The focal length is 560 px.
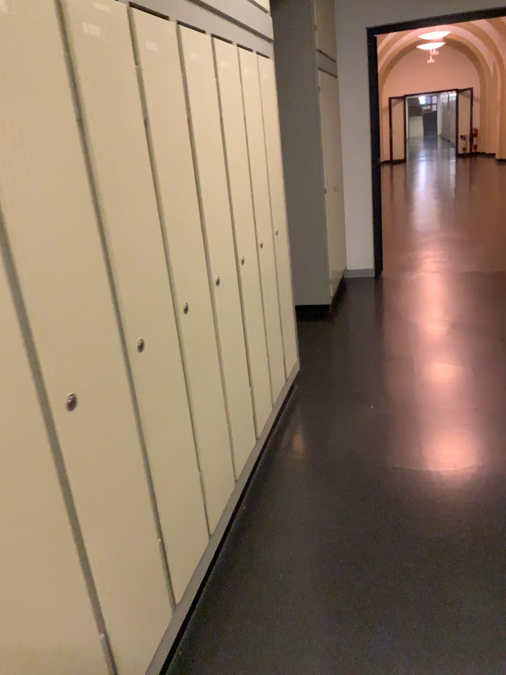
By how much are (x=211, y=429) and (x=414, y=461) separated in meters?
1.06

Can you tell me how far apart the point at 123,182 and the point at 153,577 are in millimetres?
1013

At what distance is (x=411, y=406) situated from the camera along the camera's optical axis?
2.98 metres

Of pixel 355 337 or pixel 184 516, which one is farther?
pixel 355 337

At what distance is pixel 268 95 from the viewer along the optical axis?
273 cm

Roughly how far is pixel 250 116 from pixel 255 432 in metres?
1.38

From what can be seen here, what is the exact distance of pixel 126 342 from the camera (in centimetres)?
136

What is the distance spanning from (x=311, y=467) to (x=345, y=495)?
268 mm

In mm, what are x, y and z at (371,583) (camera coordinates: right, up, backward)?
(394, -830, -1853)

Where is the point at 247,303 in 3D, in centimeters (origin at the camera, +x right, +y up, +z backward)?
(-2, 11, -237)

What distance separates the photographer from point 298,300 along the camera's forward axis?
15.4 ft

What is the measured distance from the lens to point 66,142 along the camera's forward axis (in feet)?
3.66

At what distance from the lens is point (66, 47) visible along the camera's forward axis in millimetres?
1122

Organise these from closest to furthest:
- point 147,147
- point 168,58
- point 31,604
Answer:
1. point 31,604
2. point 147,147
3. point 168,58

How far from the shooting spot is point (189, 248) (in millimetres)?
1753

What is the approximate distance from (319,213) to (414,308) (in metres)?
1.08

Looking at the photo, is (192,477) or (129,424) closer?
(129,424)

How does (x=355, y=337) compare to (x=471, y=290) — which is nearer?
(x=355, y=337)

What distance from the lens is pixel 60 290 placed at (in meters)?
1.10

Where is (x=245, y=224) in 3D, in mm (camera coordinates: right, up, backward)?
(-28, 438, -2332)

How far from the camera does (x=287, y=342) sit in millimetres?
3074

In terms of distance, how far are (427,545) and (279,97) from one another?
3.16 m

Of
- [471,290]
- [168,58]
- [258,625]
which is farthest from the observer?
[471,290]
